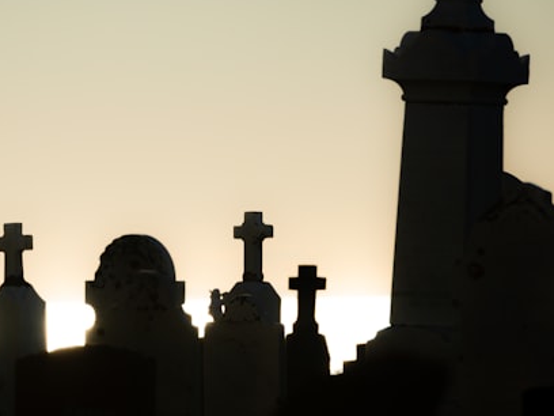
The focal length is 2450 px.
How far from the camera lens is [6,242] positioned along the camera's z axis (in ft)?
95.7

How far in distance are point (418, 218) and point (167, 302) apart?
5.68m

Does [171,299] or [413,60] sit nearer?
[171,299]

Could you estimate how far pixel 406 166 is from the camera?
80.7 feet

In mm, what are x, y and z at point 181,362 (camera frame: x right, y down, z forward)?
(-754, 1216, 19312)

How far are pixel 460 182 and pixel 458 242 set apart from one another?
0.59m

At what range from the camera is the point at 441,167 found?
80.2 feet

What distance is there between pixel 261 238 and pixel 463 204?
6717 mm

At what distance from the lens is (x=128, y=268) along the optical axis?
19509 mm

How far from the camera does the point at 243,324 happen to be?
23548 millimetres

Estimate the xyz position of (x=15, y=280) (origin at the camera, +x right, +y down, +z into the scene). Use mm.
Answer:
(-3102, 863, 28988)

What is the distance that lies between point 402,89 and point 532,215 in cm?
557

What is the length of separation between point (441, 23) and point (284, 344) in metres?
3.58

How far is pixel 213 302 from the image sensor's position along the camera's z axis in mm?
32627

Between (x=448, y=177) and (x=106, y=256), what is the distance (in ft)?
18.7

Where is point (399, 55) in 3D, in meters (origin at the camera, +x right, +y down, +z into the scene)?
(1.22, -1.51, 24.42)

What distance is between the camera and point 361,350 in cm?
2405

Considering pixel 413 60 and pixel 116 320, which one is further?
pixel 413 60

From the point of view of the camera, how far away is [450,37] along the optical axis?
24450 millimetres

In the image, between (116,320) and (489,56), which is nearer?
(116,320)

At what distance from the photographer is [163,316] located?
1929 cm
